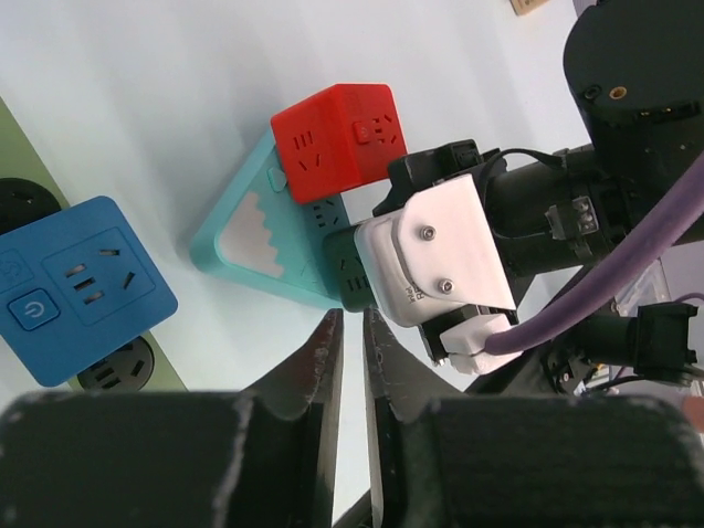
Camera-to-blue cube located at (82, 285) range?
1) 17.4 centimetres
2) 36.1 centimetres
1
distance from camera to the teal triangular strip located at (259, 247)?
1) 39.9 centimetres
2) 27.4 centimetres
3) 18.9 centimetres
2
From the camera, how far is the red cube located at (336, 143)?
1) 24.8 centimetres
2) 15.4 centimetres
1
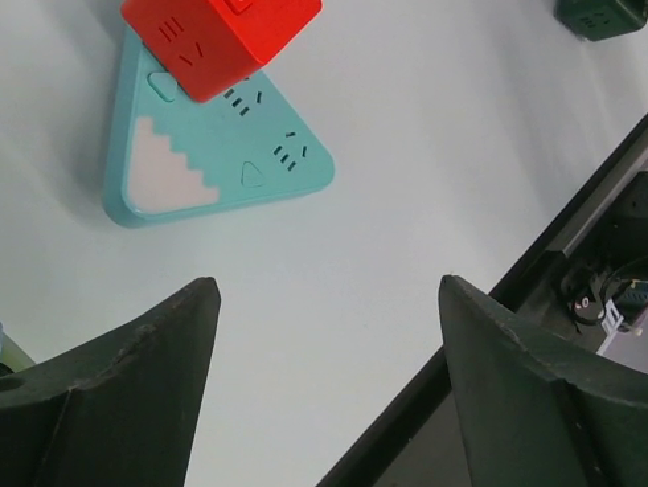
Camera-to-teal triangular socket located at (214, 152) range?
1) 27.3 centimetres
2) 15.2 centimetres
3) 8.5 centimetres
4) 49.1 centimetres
1
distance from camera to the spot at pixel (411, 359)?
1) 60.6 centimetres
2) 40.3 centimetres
2
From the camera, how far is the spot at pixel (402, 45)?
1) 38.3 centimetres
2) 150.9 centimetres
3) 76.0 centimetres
1
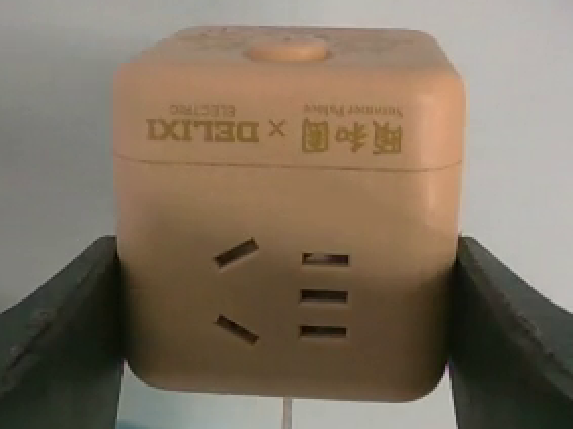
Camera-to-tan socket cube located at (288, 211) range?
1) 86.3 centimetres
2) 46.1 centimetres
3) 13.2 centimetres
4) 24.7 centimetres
3
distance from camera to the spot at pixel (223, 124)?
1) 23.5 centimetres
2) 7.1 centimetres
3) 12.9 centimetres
3
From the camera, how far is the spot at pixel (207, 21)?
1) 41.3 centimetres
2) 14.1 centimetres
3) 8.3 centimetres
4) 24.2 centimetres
4
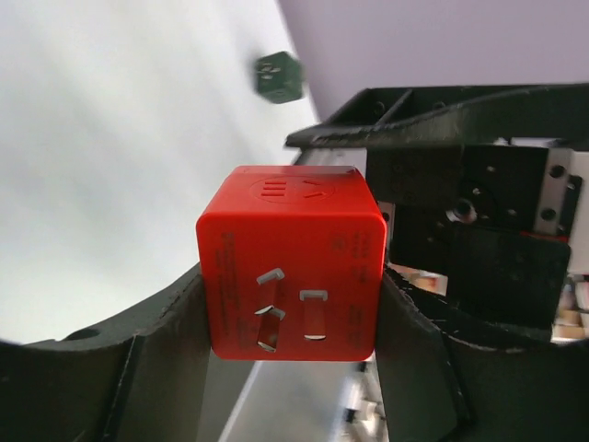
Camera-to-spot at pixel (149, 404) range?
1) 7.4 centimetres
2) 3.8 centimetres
1
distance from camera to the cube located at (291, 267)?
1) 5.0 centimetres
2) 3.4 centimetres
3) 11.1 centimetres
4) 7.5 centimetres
3
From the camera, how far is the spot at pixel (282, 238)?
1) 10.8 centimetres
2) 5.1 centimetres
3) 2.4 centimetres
1
